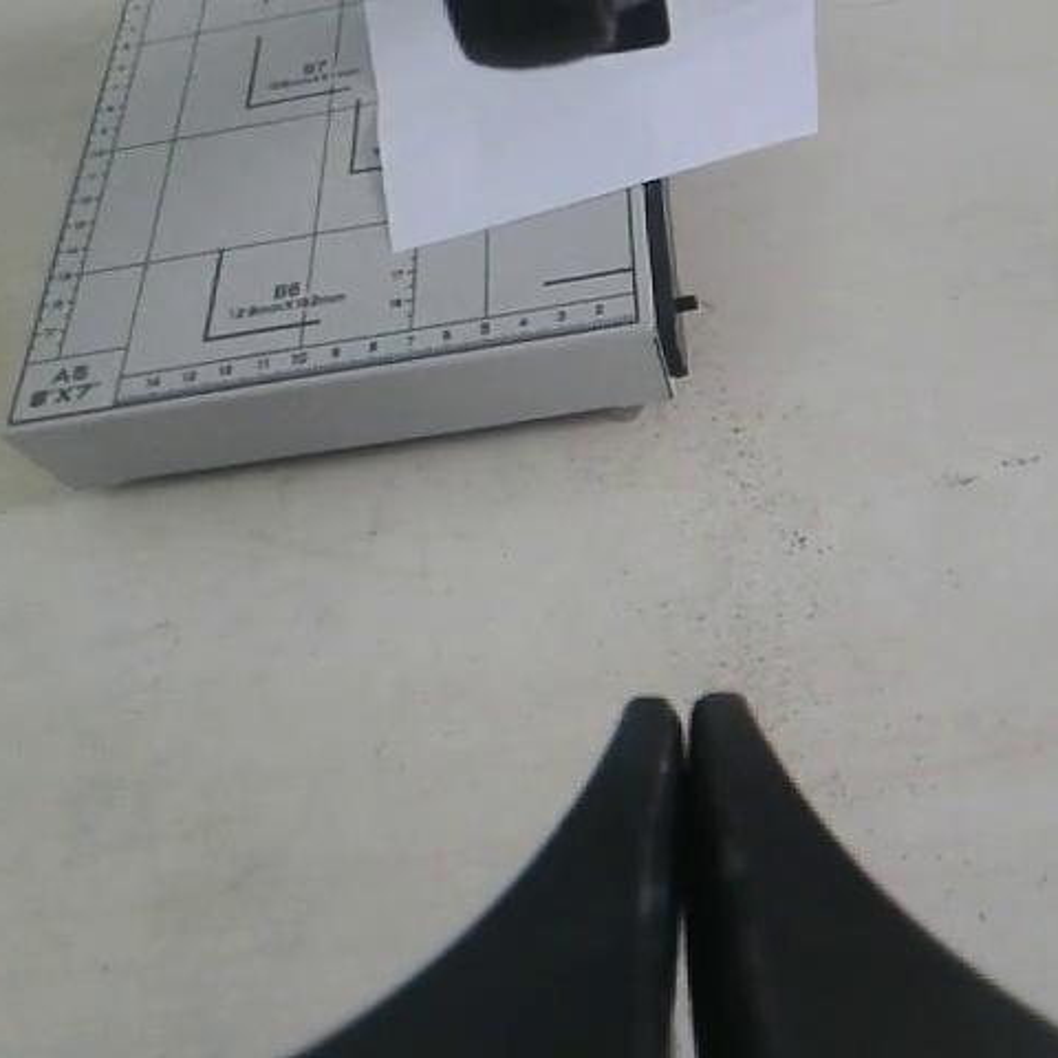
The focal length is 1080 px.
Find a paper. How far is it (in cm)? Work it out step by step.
Pixel: (486, 148)
Edges: (381, 125), (817, 113)
Size in the image = sqrt((817 - 381)**2 + (125 - 113)**2) = 436 px
True size ~ 13.0 cm
Depth = focal length * true size / size in the image = 1080 * 13.0 / 436 = 32.2 cm
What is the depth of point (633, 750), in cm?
10.1
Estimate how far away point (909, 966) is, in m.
0.069
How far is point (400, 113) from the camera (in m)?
0.329
